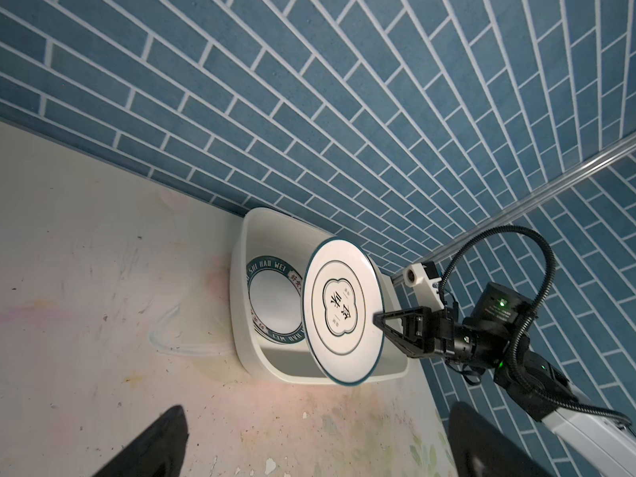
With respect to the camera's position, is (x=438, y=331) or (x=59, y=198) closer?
(x=438, y=331)

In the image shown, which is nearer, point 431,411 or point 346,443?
point 346,443

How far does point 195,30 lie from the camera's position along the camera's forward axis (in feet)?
1.255

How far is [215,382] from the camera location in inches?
15.59

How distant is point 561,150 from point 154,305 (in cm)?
95.1

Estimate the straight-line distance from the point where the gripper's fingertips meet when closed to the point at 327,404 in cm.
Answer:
49.4

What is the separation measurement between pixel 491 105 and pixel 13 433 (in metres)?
0.823

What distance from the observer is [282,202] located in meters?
0.651

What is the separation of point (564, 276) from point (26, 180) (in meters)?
1.134

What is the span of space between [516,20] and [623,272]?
61.5 centimetres

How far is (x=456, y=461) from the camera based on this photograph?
8.7cm

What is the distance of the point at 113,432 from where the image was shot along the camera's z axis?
0.969 ft

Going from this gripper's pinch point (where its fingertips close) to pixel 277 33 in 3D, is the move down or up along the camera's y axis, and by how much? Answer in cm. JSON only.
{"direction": "up", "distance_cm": 32.7}

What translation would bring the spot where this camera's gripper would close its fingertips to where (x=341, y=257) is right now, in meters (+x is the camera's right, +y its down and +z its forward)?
(0.032, -0.029, 0.286)

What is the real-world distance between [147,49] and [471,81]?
20.67 inches

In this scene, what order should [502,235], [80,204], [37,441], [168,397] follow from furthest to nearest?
[502,235] → [80,204] → [168,397] → [37,441]

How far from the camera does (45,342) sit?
30.0 cm

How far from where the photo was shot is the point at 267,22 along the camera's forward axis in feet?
1.271

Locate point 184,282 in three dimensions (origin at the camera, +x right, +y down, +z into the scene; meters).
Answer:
(-0.225, 0.071, 0.449)

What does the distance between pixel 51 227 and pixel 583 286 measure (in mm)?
1101

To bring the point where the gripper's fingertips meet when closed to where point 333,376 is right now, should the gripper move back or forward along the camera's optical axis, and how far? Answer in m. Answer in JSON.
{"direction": "forward", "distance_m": 0.215}

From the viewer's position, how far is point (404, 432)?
2.073 feet

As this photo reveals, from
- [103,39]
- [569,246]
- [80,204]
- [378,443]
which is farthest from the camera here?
[569,246]

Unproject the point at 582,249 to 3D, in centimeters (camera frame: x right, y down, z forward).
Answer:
(69.8, 2.9, 70.4)

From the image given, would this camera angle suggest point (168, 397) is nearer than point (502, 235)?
Yes

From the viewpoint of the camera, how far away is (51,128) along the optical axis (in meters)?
0.442

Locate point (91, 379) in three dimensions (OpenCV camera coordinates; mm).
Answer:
(-268, 155, 308)
